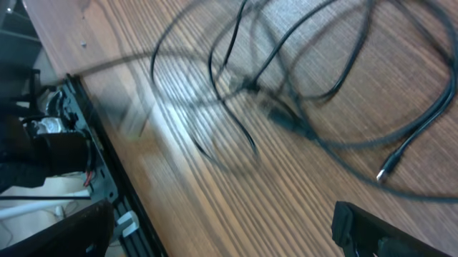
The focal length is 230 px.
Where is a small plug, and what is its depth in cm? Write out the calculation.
Pixel: (393, 159)
Endpoints: (379, 182), (398, 150)
Size in the image = sqrt((398 - 379)**2 + (182 - 150)**2) = 37 px
Actual size ~ 3.0 cm
Distance = focal length * actual size / size in the image = 230 * 3.0 / 37 = 18.6 cm
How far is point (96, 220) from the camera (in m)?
0.082
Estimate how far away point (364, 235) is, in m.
0.076
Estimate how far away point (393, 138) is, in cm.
18.3
